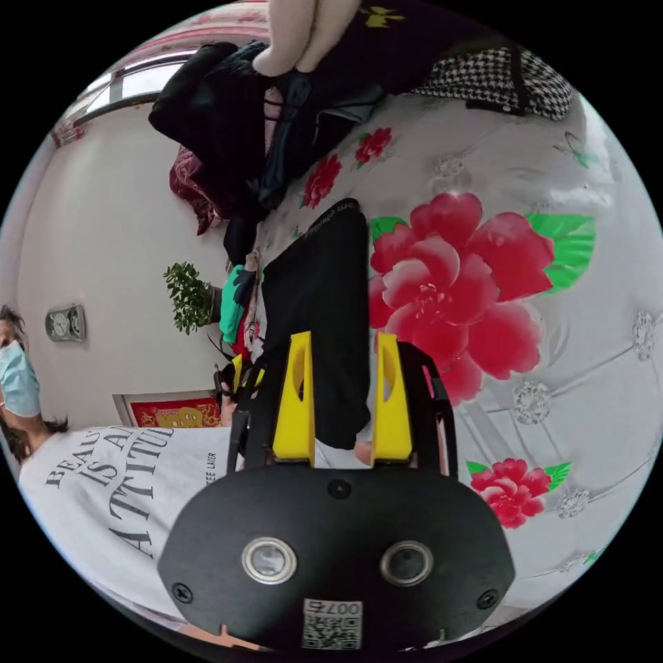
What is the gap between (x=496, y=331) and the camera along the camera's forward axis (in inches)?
4.53

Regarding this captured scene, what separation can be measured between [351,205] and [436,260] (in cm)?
16.0

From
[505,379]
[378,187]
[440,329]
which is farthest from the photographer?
[378,187]

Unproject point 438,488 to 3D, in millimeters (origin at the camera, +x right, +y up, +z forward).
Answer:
(31, -43, 41)

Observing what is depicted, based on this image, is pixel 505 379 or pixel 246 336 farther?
pixel 246 336

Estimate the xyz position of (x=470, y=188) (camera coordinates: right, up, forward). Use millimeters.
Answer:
(126, 137, 118)

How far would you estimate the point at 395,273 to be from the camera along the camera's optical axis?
0.195 metres

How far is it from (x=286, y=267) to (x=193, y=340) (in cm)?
138.6

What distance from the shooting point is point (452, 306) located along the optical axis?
5.71 inches

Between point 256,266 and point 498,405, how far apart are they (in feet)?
2.609

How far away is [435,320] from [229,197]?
685 millimetres

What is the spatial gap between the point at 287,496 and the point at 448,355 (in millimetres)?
156

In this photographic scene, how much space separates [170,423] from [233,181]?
1868mm

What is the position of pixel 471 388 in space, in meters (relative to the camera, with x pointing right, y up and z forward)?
(0.111, -0.041, 0.130)

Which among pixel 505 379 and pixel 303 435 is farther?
pixel 505 379

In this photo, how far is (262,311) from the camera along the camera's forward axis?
65.4 centimetres

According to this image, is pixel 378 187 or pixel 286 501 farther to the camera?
pixel 378 187

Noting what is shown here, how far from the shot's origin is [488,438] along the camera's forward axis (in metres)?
0.114

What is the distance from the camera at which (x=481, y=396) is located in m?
0.123

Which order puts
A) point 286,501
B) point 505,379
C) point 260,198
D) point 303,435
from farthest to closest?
point 260,198 → point 505,379 → point 303,435 → point 286,501

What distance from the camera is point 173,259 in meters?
1.060

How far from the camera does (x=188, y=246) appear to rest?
1.090 meters

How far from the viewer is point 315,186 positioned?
1.150ft
